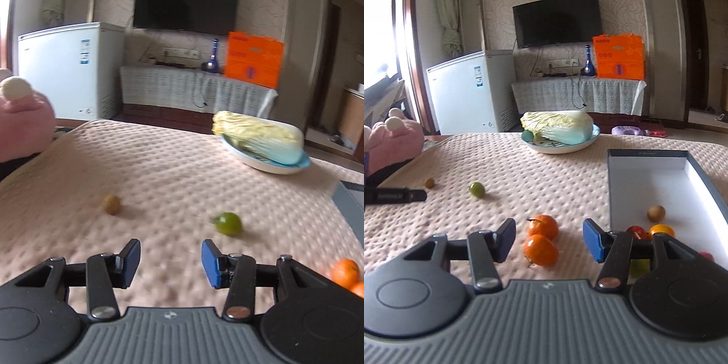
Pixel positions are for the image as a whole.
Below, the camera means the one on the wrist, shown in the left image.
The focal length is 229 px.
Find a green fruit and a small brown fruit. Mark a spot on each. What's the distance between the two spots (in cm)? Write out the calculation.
Green fruit: pixel (228, 223), depth ≈ 25.6 cm
Small brown fruit: pixel (111, 205), depth ≈ 27.1 cm
Offset in the image plane ≈ 14.0 cm
Depth offset = 27.1 − 25.6 = 1.5 cm
Straight-line distance = √(offset in the image plane² + depth offset²) = √(14.0² + 1.5²) = 14.1 cm
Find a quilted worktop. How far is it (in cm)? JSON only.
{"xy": [160, 171], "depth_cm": 37.2}
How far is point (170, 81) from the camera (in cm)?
159.7
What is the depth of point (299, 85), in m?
1.702
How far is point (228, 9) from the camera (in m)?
1.439
